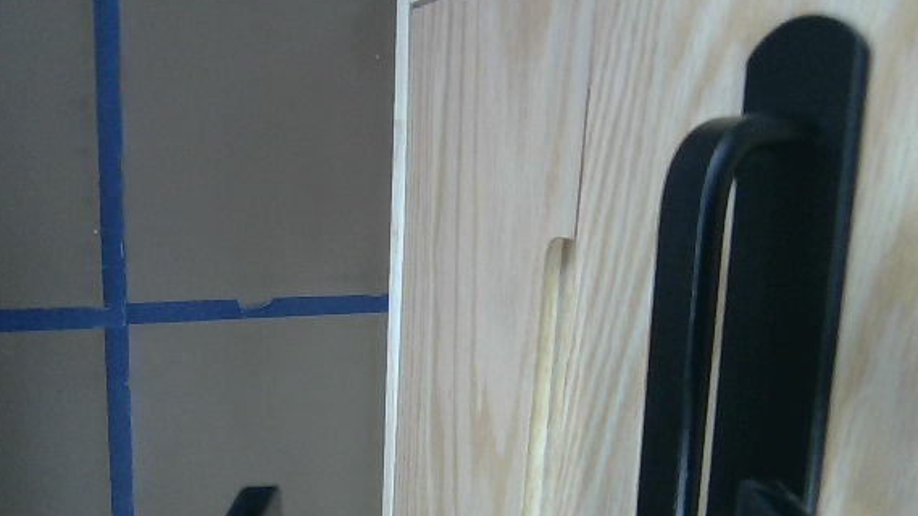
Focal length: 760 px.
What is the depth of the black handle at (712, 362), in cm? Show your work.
Physical span ≈ 3.9 cm
Edges: (649, 355), (830, 376)
Apparent span = √((830 − 649)² + (376 − 355)²) = 182 px
Distance from the camera = focal length × physical span ÷ apparent span = 760 × 3.9 ÷ 182 = 16.3 cm
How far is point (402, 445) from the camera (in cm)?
38.6
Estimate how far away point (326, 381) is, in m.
0.389
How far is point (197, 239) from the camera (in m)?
0.345
